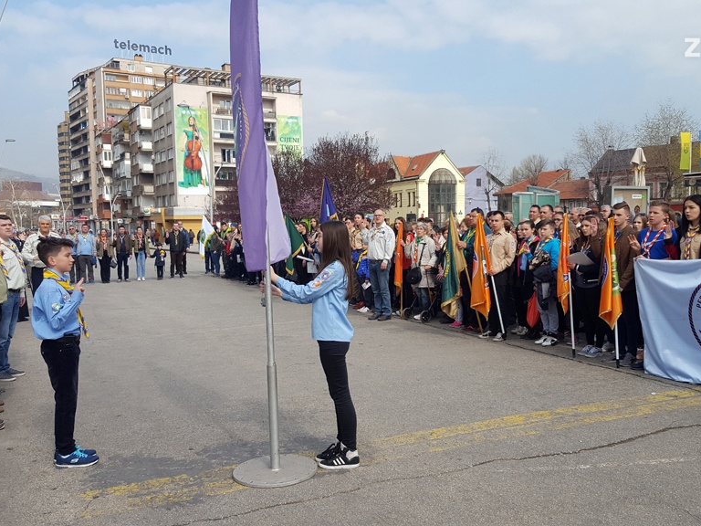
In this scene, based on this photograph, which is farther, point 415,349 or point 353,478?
point 415,349

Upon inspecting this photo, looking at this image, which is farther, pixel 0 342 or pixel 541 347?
pixel 541 347

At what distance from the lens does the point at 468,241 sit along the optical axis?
36.1 ft

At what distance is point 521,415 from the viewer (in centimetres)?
595

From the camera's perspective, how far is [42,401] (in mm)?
7129

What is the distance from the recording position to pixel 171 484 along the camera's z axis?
4.66 meters

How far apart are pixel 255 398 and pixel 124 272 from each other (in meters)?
18.2

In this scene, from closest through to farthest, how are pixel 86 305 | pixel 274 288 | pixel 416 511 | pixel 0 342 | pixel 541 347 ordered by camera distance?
pixel 416 511 → pixel 274 288 → pixel 0 342 → pixel 541 347 → pixel 86 305

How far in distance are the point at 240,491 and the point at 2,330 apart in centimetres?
462

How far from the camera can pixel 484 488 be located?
433cm

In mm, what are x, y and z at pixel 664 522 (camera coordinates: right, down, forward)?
(1847, 1529, 3717)

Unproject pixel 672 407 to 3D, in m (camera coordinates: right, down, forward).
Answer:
(3.09, 1.39, 6.05)

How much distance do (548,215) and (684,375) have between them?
383 centimetres

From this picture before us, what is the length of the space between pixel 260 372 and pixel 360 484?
3.88 m

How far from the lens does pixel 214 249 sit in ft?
81.3

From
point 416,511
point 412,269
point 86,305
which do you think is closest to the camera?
point 416,511

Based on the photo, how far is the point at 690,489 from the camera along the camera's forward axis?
4172mm

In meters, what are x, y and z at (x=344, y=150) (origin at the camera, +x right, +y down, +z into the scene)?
(-0.46, -9.07, 51.67)

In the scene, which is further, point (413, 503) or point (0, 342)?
point (0, 342)

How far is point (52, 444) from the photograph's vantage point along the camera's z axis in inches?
224

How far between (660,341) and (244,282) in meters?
16.3

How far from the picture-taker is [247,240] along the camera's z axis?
4729mm

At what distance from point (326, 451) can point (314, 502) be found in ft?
2.31
